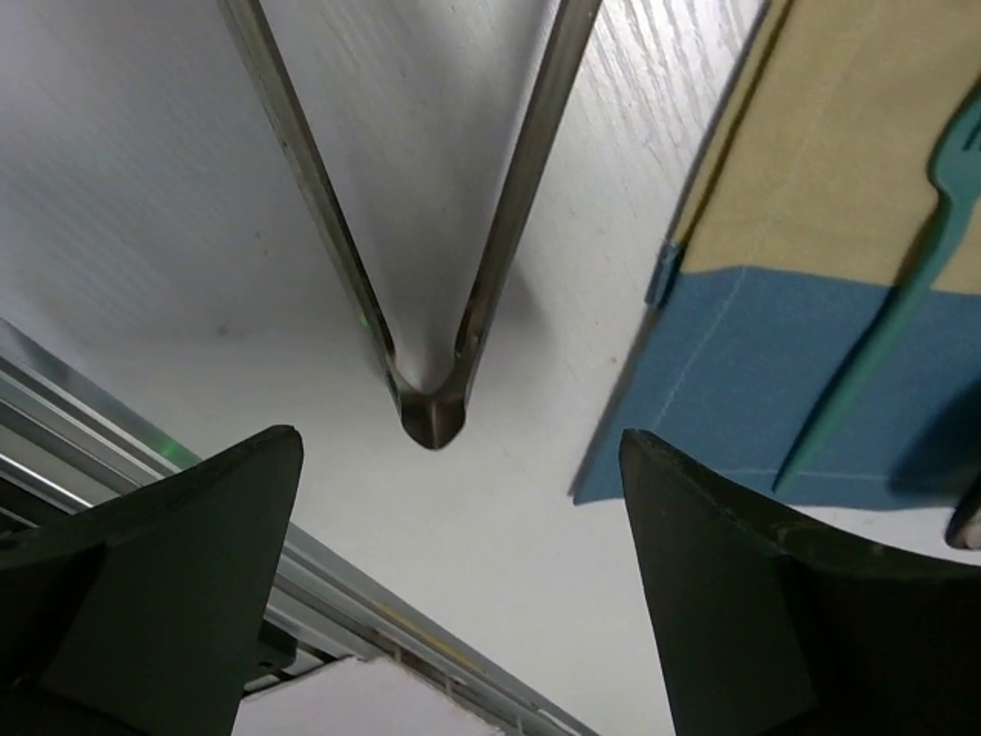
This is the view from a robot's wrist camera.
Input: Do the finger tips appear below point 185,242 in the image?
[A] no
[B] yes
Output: [B]
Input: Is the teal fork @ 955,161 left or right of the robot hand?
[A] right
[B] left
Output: [A]
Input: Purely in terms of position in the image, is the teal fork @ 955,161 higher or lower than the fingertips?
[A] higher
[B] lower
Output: [A]
